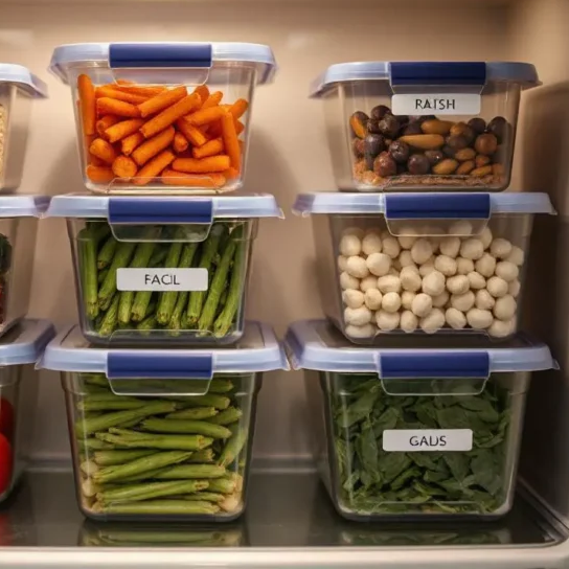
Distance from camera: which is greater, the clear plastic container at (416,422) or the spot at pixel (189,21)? The spot at pixel (189,21)
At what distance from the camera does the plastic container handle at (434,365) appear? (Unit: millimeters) Around 1180 mm
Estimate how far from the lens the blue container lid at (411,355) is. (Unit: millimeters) Around 1181 mm
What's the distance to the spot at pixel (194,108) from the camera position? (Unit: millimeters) Around 1195 mm
